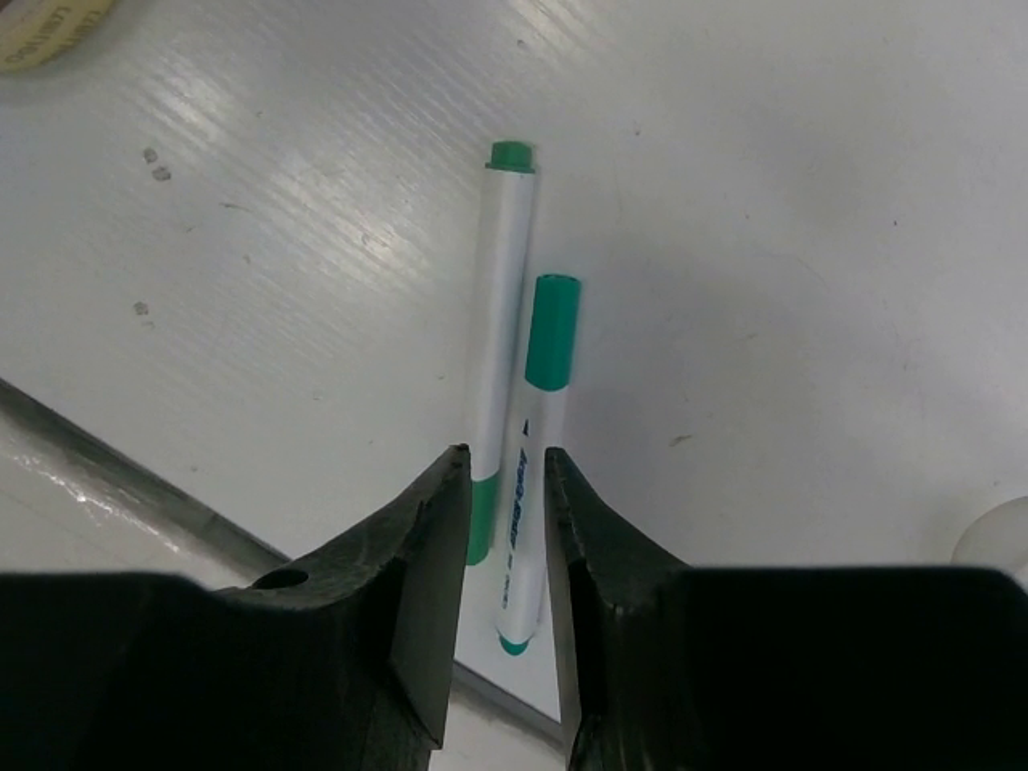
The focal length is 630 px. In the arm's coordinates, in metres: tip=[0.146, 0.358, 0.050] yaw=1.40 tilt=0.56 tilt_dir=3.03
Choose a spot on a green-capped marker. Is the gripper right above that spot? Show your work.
Green-capped marker: pixel (538, 418)
Spot straight below the gripper: (515, 406)
Error right in the image ≈ 0.007 m
Error up in the image ≈ -0.003 m
Image right, in the arm's axes = (cos(yaw), sin(yaw)) = (cos(1.40), sin(1.40)) = (0.170, 0.985)
Image up, in the arm's axes = (-sin(yaw), cos(yaw)) = (-0.985, 0.170)
Move = error right × image right + error up × image up = 0.007 × (0.170, 0.985) + (-0.003) × (-0.985, 0.170) = (0.004, 0.006) m
New position = tip + move = (0.146, 0.358) + (0.004, 0.006) = (0.150, 0.364) m
Distance to move = √(0.004² + 0.006²) = 0.007 m
Lined up (within 0.02 m)? 0.007 < 0.02, so yes
